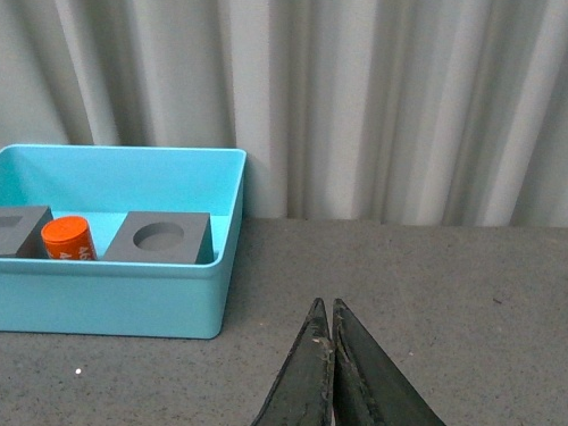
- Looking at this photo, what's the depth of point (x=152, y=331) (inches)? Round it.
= 17
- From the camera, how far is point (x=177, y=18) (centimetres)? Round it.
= 51
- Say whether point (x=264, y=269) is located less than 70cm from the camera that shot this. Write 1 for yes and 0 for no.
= 1
